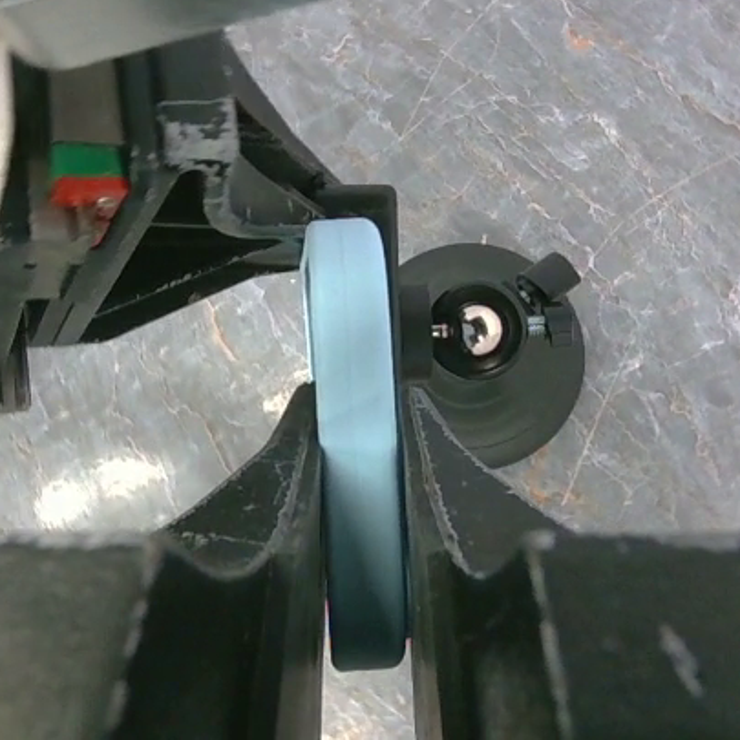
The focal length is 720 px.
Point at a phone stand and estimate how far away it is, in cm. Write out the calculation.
Location: (516, 393)
Opposite edges: (488, 246), (500, 466)
Size in the image = √((500 − 488)² + (466 − 246)²) = 220 px
Real size ≈ 11.1 cm
Depth = focal length × real size ÷ size in the image = 720 × 11.1 ÷ 220 = 36.3 cm
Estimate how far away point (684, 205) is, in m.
0.38
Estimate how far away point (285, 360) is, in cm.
37.6
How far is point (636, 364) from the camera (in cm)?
36.3
